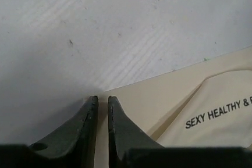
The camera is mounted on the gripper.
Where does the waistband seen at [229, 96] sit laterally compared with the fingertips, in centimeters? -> right 10.6 cm
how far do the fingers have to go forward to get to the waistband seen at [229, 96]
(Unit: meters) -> 0.027 m
